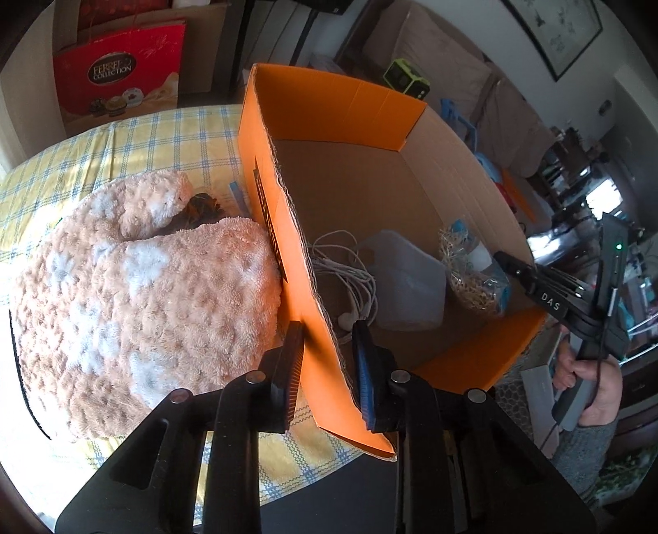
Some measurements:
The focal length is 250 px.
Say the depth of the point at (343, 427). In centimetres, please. about 10.9 centimeters
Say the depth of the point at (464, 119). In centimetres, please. about 78.4 centimeters
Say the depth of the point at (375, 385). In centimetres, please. about 7.2 centimeters
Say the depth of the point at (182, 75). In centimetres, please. about 43.1 centimeters
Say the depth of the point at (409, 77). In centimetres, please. about 48.8 centimeters
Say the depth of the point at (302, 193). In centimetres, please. about 24.3 centimeters
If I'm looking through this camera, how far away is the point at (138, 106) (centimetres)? about 37.6 centimeters
